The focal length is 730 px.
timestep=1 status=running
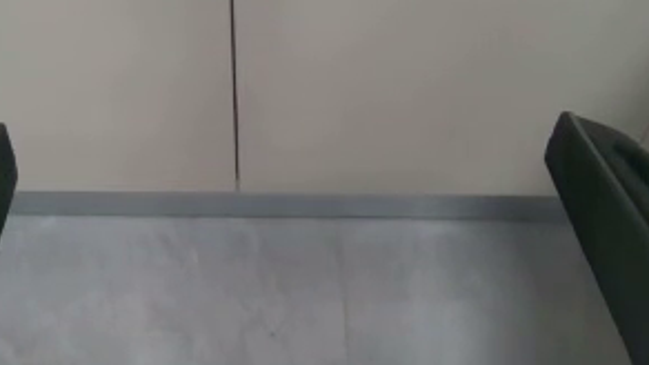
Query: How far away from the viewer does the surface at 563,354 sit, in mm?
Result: The surface at 563,354 sits about 799 millimetres away.
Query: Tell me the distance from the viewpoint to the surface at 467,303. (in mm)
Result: I'd say 828 millimetres.
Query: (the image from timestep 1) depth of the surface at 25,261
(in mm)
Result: About 794 millimetres.
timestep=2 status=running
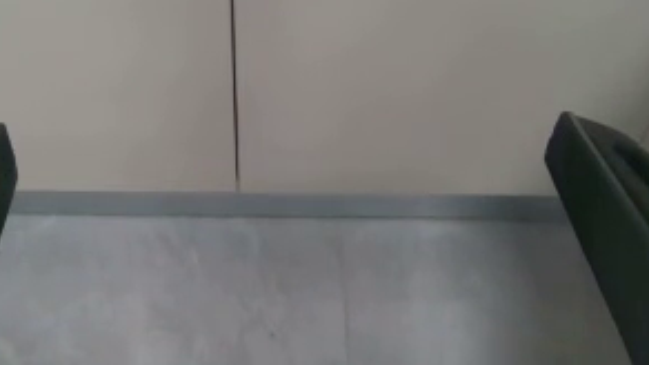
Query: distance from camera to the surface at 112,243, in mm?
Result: The depth is 826 millimetres.
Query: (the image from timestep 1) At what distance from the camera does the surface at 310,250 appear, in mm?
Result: It's about 852 millimetres away.
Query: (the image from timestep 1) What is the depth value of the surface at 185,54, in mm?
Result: About 629 millimetres.
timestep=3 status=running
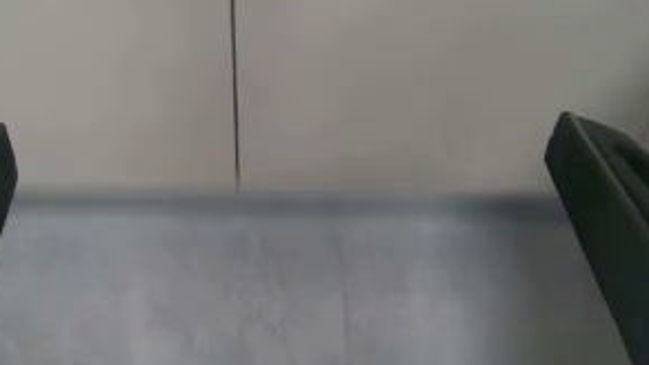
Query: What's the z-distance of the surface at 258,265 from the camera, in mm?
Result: Approximately 830 millimetres.
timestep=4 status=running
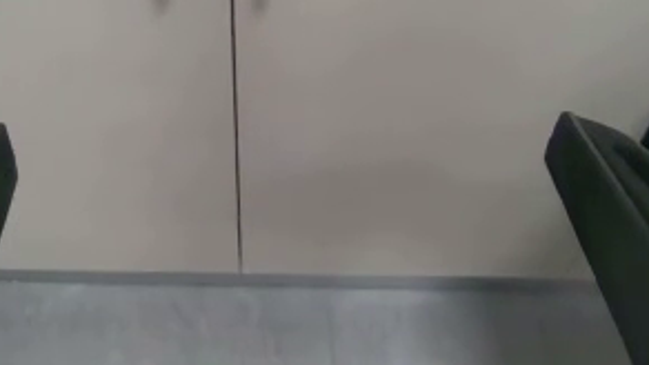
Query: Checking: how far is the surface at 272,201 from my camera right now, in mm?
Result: It's 796 millimetres away.
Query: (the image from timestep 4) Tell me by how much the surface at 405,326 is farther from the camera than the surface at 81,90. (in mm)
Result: About 342 millimetres further away.
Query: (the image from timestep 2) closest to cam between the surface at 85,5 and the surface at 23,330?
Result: The surface at 85,5 is closest.
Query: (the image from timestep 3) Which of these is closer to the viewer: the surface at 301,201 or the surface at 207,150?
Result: The surface at 207,150, I think.
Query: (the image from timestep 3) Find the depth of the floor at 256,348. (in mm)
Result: It's 766 millimetres away.
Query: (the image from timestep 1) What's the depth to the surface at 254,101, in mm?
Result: Close to 679 millimetres.
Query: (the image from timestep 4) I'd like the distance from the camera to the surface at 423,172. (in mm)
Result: About 777 millimetres from the camera.
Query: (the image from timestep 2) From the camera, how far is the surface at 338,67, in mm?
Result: 657 millimetres.
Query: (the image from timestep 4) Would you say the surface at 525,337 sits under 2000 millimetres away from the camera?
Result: yes
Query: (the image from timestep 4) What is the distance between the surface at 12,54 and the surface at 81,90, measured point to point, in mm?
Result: About 69 millimetres, straight-line.
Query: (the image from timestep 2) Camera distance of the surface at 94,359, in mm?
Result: Roughly 731 millimetres.
